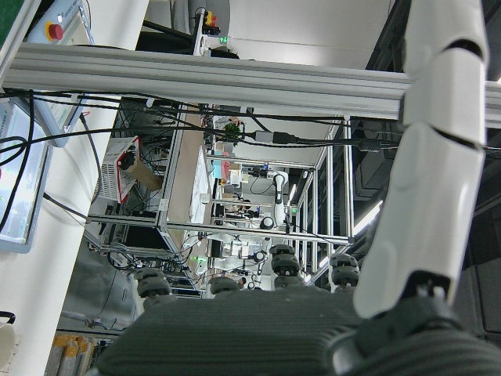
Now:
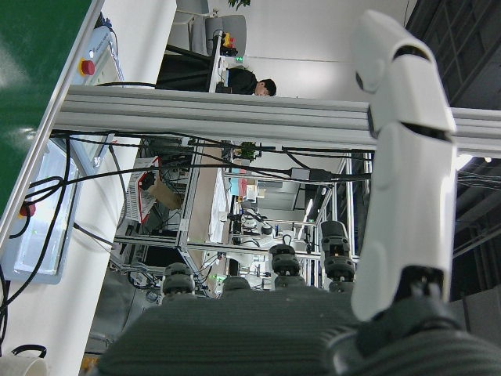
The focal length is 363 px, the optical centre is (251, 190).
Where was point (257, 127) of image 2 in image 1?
[222, 89]
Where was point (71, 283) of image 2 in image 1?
[43, 255]
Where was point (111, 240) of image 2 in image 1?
[85, 214]
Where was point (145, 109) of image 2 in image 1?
[109, 68]
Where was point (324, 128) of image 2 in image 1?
[288, 91]
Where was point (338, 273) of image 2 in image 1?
moved
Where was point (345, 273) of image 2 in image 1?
moved
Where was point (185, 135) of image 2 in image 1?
[150, 95]
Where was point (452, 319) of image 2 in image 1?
on the gripper
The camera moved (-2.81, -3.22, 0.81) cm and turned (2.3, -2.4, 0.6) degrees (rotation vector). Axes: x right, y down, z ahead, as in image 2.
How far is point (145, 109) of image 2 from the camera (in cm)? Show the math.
Same point in image 1: (109, 68)
Lens distortion: small
With the camera's turn undone = (109, 68) rotated by (-2.3, 2.4, -0.6) degrees = (127, 87)
Parallax in y = 87 - 109 = -22 px
Pixels from centre = 87 - 190 = -103 px
Depth = (focal length * move down - pixels from centre * move ahead) / parallax = (363 * (-3.22) - (-103) * 0.81) / (-22) = (-1168.86 - (-83.43)) / (-22) = -1085.43 / (-22) = 49.3 cm
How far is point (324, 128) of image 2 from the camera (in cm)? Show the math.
Same point in image 1: (288, 91)
Lens distortion: small
With the camera's turn undone = (288, 91) rotated by (-2.3, 2.4, -0.6) degrees = (302, 106)
Parallax in x = 302 - 324 = -22 px
Pixels from centre = 302 - 251 = 51 px
Depth = (focal length * move right - pixels from centre * move ahead) / parallax = (363 * (-2.81) - 51 * 0.81) / (-22) = (-1020.03 - 41.31) / (-22) = -1061.34 / (-22) = 48.2 cm
